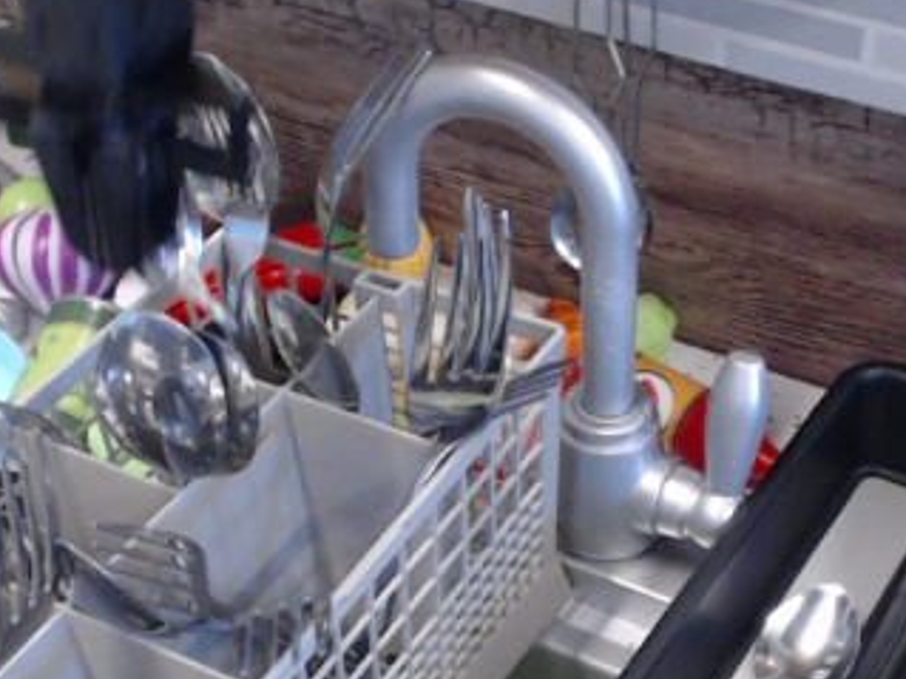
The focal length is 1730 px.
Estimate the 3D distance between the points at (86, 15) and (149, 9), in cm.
2.3
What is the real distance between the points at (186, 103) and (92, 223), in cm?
6.5
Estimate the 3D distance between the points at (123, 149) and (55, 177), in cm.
3.1
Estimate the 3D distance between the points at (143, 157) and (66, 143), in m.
0.03
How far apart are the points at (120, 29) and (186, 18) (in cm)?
3.7
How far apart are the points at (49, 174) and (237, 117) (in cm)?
6.7
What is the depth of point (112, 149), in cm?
50.9
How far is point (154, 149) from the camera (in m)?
0.52
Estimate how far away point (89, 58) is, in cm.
49.4
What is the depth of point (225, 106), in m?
0.49
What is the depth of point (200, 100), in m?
0.50
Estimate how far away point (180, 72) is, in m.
0.51
